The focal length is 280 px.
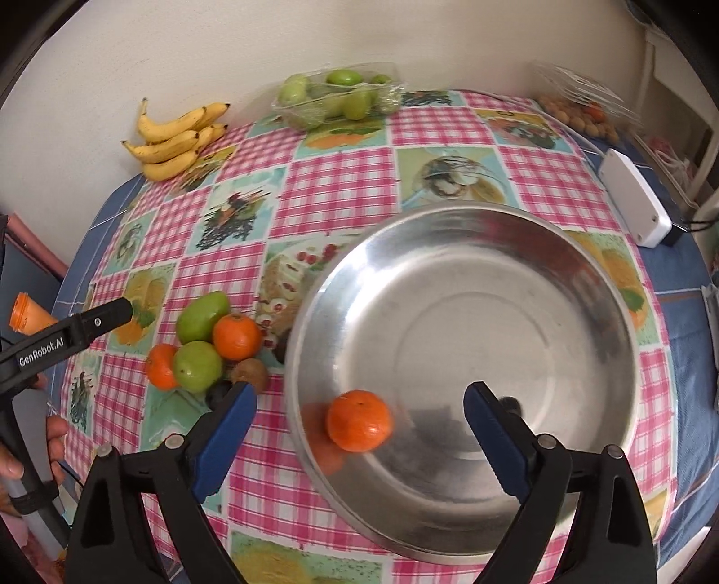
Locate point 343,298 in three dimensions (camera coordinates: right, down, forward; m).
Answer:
(-0.010, -0.008, 0.188)

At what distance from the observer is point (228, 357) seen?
18.1 cm

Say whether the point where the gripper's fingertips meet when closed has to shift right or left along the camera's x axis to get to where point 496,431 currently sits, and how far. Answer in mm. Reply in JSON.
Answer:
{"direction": "right", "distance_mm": 47}

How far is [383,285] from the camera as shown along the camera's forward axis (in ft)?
0.660

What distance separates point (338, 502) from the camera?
11.9 centimetres

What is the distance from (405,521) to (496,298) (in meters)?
0.161

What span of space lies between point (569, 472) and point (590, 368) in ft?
0.463

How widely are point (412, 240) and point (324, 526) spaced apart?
0.212m

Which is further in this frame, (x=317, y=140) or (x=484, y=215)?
(x=317, y=140)

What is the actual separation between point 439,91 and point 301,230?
35.2 centimetres

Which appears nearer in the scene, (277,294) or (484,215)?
(484,215)

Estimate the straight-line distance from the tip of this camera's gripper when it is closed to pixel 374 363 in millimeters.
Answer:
54

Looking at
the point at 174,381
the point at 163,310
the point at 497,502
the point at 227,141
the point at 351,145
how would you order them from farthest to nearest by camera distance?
the point at 227,141, the point at 351,145, the point at 163,310, the point at 174,381, the point at 497,502

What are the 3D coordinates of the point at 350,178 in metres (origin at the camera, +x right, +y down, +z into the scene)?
(-0.008, -0.137, 0.268)

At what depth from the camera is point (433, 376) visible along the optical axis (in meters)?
0.172

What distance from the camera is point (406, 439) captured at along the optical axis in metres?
0.158

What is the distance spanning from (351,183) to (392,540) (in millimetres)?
298

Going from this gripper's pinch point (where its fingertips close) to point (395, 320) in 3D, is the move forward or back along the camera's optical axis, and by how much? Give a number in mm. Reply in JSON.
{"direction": "forward", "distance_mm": 63}

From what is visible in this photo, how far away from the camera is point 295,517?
14.5cm

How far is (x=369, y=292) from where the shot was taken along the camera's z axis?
7.82 inches

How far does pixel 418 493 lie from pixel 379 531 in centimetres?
4.0

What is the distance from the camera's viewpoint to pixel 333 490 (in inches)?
4.87

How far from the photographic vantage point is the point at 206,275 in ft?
0.829

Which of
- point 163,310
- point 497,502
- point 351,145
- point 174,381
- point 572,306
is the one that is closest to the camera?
point 497,502

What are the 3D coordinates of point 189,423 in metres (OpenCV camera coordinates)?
(-0.143, 0.097, 0.188)

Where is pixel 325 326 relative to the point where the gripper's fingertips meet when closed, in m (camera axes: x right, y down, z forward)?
(-0.023, -0.025, 0.050)
